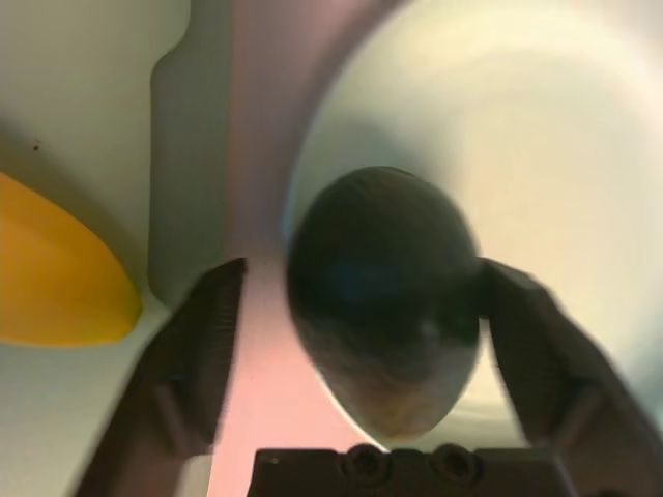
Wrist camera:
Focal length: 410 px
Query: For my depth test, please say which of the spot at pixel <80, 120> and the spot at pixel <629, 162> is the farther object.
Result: spot at pixel <629, 162>
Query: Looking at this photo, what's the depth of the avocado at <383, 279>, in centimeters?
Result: 10.8
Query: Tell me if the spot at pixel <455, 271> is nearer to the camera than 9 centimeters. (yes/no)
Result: No
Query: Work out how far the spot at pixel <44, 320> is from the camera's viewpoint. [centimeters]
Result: 10.7
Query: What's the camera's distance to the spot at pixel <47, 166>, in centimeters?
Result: 10.8
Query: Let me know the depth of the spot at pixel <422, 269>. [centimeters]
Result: 10.9
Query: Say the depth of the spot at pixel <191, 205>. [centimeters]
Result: 12.7
